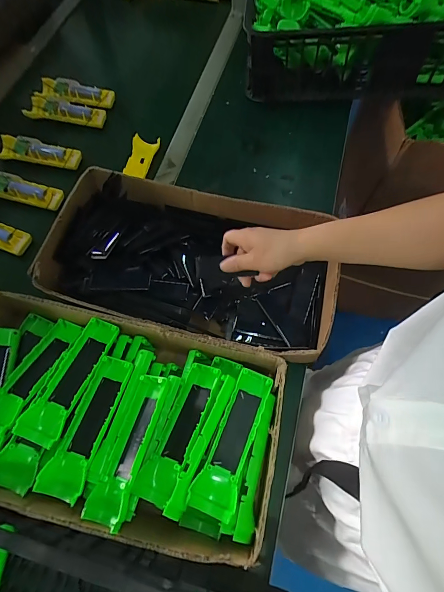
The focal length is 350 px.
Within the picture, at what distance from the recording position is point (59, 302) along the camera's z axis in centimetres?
48.5

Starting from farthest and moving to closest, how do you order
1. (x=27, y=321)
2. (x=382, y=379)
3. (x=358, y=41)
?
(x=358, y=41)
(x=27, y=321)
(x=382, y=379)

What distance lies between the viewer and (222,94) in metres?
0.760

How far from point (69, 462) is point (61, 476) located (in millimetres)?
17

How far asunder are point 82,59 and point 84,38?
76mm

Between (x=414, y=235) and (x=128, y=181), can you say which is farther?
(x=128, y=181)

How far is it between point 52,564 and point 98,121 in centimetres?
77.2

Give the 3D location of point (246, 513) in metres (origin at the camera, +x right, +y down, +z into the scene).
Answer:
(0.027, 0.240, 0.384)

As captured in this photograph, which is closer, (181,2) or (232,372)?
(232,372)

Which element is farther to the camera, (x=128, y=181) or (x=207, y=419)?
(x=128, y=181)

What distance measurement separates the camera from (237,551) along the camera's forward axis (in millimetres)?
365

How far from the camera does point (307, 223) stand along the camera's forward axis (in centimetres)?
54.7

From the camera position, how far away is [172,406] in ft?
1.417

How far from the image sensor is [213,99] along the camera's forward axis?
2.517 ft

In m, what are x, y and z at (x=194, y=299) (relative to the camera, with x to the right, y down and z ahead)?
(-0.042, 0.005, 0.531)

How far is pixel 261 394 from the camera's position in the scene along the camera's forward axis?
439mm

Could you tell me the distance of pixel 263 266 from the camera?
44.1 centimetres

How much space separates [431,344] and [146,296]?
0.377 meters

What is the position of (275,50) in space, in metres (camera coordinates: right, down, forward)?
(0.109, -0.499, 0.707)

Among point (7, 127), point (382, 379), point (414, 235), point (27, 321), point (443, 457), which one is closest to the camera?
point (443, 457)

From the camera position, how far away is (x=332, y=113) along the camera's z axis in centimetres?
78.3

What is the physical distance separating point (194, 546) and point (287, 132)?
0.797 metres

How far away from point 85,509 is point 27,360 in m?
0.210
